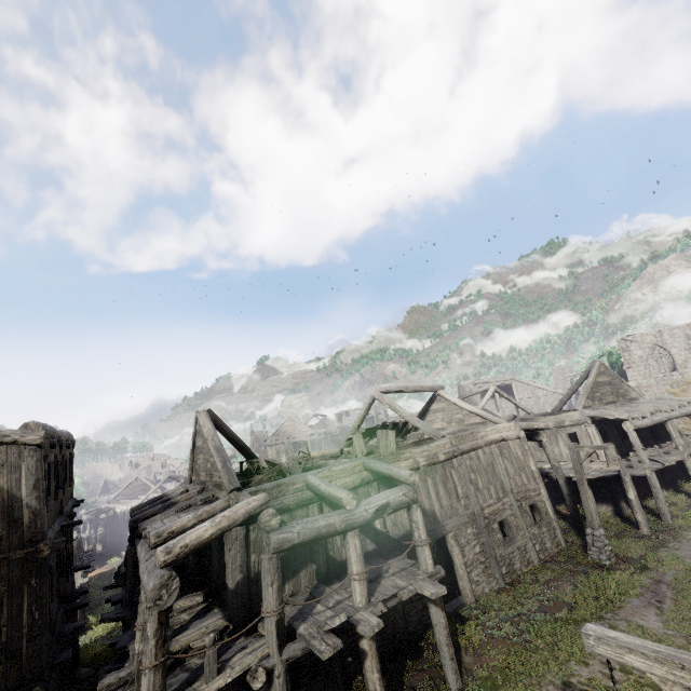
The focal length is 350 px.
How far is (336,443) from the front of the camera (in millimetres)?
59219

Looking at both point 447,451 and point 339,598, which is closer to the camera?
point 339,598

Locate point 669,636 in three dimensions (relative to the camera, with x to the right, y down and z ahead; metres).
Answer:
(8.89, 7.97, 9.47)

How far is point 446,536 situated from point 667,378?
1339 inches

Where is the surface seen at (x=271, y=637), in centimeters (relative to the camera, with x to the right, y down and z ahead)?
(-158, 623, 737)

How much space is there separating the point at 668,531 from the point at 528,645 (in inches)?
466

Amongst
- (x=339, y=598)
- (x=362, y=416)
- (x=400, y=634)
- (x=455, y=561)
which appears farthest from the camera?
(x=362, y=416)

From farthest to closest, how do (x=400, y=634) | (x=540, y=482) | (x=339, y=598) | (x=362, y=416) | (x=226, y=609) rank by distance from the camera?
(x=362, y=416), (x=540, y=482), (x=400, y=634), (x=226, y=609), (x=339, y=598)

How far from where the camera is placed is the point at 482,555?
13641mm

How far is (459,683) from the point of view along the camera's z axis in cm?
905

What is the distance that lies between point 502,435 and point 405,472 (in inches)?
327

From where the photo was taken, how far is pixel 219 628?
8766mm

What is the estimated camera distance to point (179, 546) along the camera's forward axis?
7.30 meters

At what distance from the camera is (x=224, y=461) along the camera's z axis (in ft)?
38.0

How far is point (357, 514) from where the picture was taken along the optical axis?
9.27m

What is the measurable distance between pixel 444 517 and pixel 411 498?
4249 millimetres

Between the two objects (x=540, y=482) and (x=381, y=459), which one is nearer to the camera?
(x=381, y=459)

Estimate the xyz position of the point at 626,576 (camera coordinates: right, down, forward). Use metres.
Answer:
(10.49, 8.60, 12.88)

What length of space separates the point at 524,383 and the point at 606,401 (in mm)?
24228

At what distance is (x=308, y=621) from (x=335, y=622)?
136 cm

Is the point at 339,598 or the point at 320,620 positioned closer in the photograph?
the point at 320,620

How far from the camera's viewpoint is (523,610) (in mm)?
11695

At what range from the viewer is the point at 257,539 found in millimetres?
9930
